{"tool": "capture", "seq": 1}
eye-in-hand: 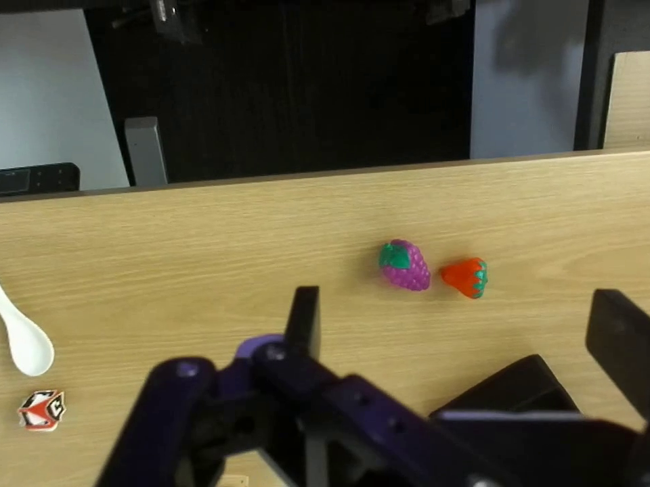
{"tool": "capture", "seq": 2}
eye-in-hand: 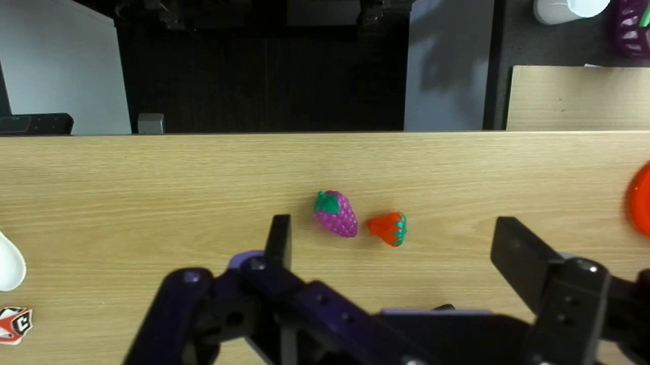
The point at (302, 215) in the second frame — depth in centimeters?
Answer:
I'd say 50.1 centimetres.
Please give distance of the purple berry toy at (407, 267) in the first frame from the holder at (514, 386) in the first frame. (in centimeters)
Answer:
22.6 centimetres
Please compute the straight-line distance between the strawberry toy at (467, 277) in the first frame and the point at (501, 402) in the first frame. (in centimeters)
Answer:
Straight line: 17.6 centimetres.
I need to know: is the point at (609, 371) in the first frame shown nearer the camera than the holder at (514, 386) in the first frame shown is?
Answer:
Yes.
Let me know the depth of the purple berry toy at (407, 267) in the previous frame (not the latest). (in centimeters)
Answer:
52.2 centimetres or so.
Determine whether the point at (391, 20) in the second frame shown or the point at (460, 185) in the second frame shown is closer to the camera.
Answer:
The closer one is the point at (460, 185) in the second frame shown.
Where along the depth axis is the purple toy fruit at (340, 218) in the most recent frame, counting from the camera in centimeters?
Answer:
46.4 centimetres.
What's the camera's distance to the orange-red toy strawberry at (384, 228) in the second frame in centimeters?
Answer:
The depth is 48.4 centimetres.
